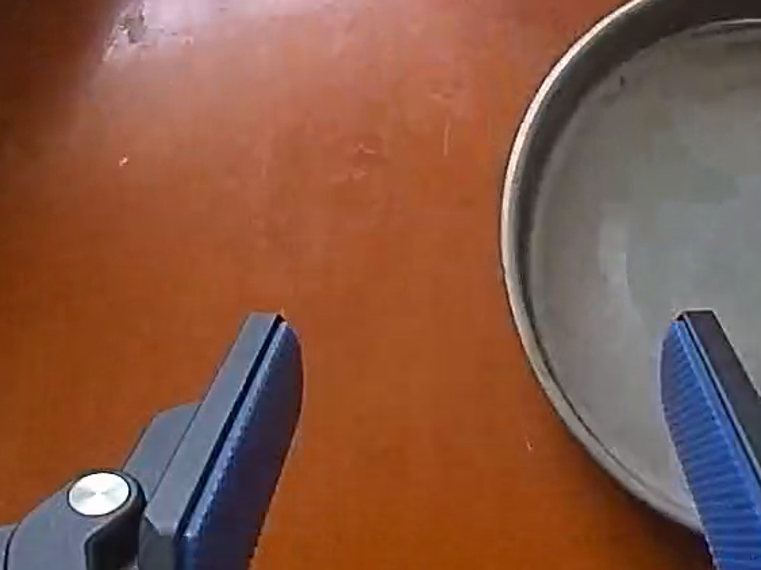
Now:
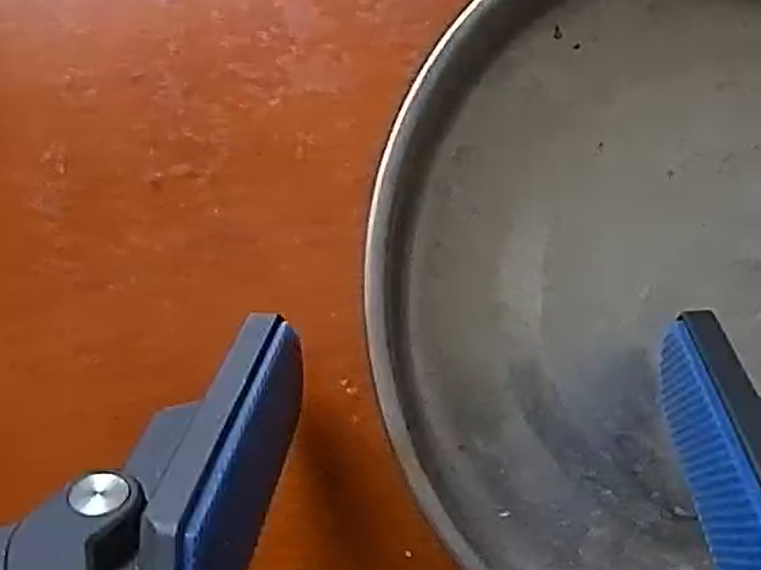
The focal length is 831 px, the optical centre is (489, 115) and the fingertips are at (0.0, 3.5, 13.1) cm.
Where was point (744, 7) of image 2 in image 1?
out of view
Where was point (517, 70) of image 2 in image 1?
[597, 115]
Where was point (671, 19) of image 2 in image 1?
[714, 67]
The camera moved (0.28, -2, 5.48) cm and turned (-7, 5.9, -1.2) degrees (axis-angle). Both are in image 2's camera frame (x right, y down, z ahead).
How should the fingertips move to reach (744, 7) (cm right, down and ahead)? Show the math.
Match in image 1: out of view, so can't triangulate
Depth by eye ~ 15.3 cm
Right of the camera ~ 4.9 cm
Down from the camera ~ -2.1 cm
From the fingertips = (right, down, depth) - fingertips = (4.9, -2.1, 15.3) - (0.0, 3.5, 13.1) = (4.9, -5.6, 2.2) cm
Between the fingers? no
